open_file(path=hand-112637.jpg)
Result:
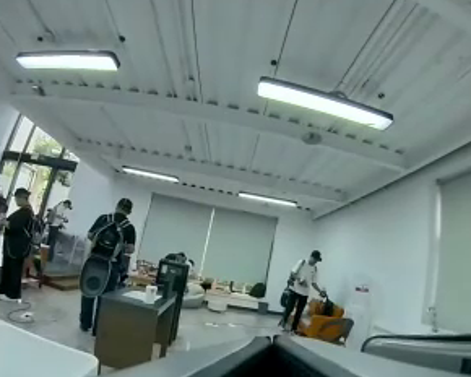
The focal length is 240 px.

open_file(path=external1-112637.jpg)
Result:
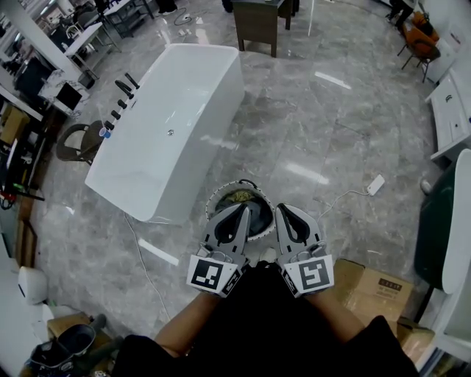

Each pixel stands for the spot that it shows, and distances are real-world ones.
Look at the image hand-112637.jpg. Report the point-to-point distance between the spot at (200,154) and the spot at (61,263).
4.14 metres

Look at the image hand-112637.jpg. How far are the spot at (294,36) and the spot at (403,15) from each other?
0.81 metres

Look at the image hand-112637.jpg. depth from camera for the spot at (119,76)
2.67 metres

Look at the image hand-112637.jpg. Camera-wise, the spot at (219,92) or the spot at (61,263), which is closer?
The spot at (219,92)

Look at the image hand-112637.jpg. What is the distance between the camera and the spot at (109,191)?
5.18 metres

